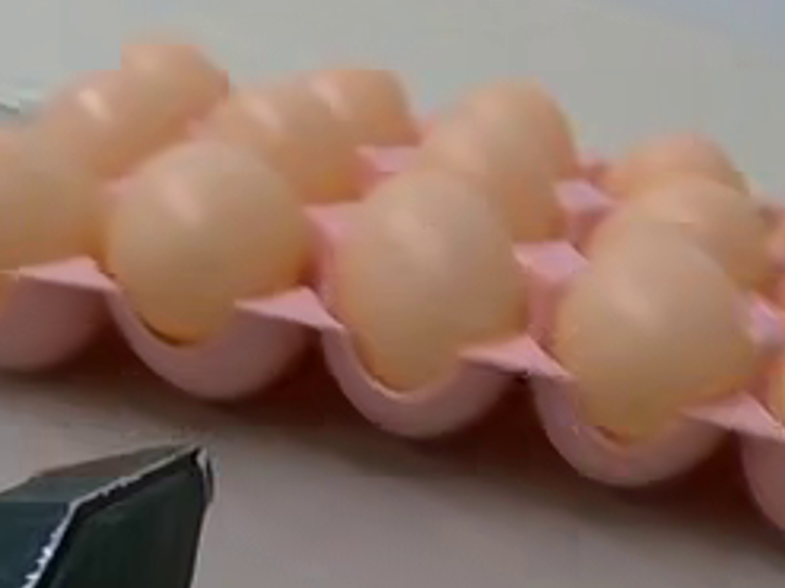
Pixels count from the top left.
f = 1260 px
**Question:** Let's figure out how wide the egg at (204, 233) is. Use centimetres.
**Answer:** 4.3

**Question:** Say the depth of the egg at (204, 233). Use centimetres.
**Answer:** 25.8

